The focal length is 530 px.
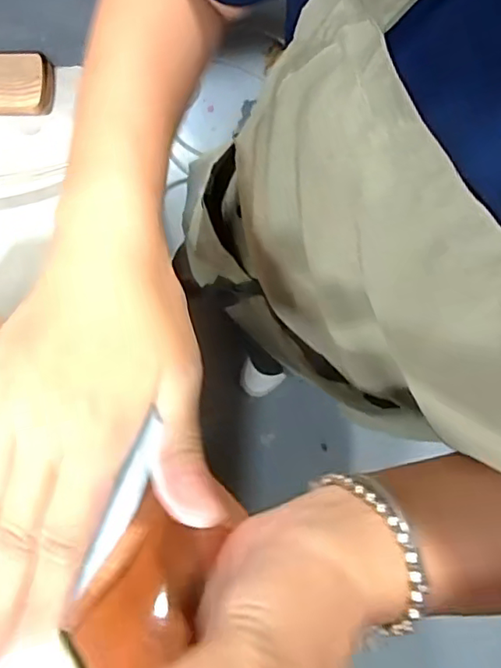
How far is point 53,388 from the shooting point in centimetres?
19.7

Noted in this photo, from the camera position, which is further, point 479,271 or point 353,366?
point 353,366

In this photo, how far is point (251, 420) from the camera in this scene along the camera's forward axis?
1.296m

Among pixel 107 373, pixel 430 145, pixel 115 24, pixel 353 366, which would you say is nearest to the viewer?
pixel 430 145

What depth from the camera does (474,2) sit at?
0.156 metres

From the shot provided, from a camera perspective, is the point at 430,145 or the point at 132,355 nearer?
the point at 430,145

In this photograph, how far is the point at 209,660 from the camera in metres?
0.202

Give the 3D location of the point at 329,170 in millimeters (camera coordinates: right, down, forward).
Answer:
(29, -64, 206)

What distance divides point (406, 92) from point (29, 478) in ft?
0.609

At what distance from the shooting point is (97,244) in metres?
0.207

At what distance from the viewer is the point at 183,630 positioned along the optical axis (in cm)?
22.4

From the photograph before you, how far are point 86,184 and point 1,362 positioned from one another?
0.081 m

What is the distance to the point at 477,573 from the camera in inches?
11.01

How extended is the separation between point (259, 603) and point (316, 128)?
16.8 centimetres

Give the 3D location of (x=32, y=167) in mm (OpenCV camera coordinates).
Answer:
(-209, -158, 461)

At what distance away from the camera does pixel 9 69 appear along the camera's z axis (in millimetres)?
431

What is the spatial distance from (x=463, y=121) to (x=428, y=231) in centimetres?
3.8

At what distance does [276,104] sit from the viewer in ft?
0.770

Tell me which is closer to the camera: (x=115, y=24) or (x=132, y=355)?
(x=132, y=355)

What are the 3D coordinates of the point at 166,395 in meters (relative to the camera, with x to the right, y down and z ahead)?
(-0.033, 0.019, 0.207)

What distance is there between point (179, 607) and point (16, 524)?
6.8 cm

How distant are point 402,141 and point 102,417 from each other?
0.456ft

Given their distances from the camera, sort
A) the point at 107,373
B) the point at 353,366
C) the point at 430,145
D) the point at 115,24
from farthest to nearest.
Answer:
the point at 353,366 > the point at 115,24 > the point at 107,373 > the point at 430,145
